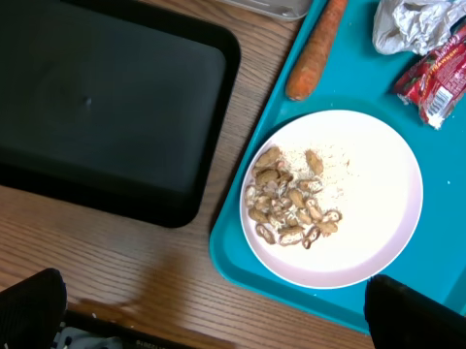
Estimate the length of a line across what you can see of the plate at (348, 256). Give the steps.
True size ~ 19.0 cm
Edges: (331, 111), (331, 288)
Size in the image = 288 - 111 = 177 px
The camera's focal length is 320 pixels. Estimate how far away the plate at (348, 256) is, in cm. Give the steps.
Depth = focal length * true size / size in the image = 320 * 19.0 / 177 = 34.4 cm
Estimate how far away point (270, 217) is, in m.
0.326
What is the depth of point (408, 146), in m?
0.310
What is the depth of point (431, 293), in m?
0.362
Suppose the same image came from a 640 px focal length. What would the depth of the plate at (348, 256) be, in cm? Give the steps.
Depth = focal length * true size / size in the image = 640 * 19.0 / 177 = 68.7 cm
